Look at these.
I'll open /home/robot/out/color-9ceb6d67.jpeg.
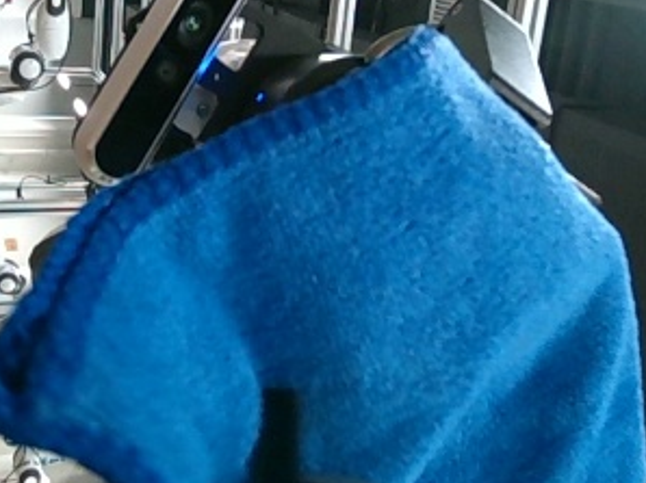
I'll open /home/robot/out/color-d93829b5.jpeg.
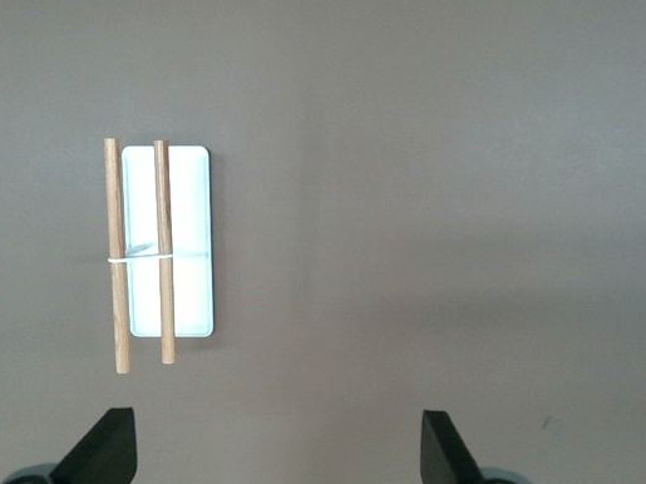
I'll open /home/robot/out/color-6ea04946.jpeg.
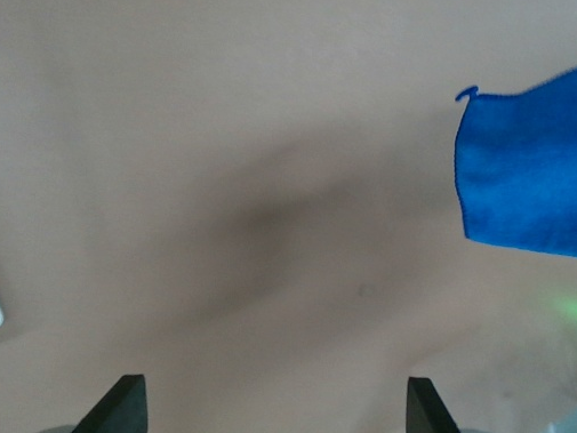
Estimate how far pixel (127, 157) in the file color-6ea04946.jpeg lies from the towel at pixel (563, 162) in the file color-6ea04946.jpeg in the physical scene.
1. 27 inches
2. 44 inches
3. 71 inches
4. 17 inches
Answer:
4. 17 inches
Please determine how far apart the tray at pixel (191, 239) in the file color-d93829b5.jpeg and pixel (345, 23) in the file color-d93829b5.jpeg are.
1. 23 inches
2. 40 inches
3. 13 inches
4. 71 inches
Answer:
3. 13 inches
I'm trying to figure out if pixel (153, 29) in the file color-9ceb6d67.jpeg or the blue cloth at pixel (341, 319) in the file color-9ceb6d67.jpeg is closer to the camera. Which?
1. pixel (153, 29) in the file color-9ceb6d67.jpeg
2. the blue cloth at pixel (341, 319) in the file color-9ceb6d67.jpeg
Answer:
2. the blue cloth at pixel (341, 319) in the file color-9ceb6d67.jpeg
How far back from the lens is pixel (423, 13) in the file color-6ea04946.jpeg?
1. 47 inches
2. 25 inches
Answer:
2. 25 inches
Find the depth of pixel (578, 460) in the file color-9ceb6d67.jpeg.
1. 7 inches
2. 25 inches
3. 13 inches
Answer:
1. 7 inches
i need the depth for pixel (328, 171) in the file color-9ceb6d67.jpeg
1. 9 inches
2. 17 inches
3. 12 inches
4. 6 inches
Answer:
4. 6 inches
